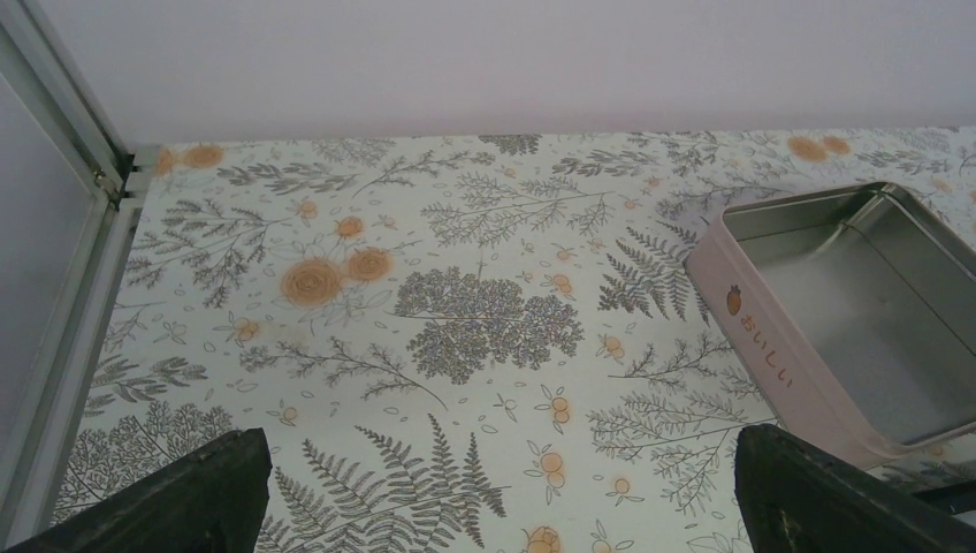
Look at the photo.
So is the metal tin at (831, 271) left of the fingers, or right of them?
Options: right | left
right
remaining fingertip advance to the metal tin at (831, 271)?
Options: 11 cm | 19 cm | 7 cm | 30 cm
30 cm
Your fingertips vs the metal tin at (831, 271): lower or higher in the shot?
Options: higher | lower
lower
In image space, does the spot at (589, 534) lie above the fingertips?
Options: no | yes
no
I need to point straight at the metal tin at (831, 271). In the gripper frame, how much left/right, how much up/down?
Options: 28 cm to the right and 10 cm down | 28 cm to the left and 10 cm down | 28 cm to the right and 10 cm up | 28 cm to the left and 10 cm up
28 cm to the right and 10 cm down
